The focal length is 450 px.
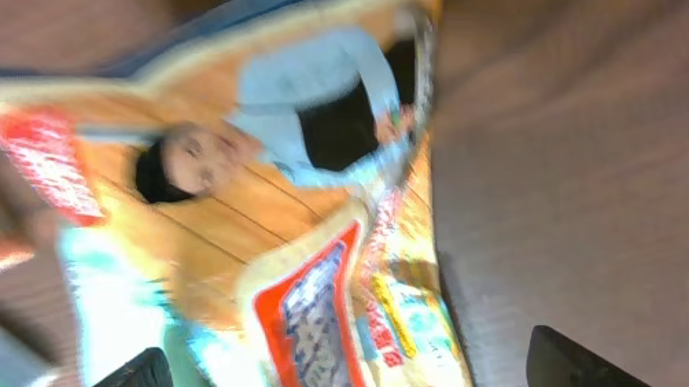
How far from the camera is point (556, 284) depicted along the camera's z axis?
179mm

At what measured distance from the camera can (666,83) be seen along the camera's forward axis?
154 mm

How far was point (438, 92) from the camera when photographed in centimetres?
16.2

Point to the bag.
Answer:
[310,240]

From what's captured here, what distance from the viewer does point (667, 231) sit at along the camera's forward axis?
0.168 meters

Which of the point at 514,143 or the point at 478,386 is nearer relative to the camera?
the point at 514,143

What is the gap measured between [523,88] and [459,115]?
24mm

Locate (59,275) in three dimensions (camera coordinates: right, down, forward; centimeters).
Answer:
(-13.2, 3.8, 20.2)

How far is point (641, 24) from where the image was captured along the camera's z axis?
0.490 feet

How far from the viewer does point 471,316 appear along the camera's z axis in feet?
0.612

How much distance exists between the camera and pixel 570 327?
183 mm

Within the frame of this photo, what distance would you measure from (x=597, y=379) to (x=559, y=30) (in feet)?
0.401

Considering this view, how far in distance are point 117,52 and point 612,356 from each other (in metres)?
0.234

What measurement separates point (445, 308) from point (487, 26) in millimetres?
109

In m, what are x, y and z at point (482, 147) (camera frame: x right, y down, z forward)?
(0.051, -0.017, 0.166)

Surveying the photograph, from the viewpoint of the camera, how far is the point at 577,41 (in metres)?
0.153
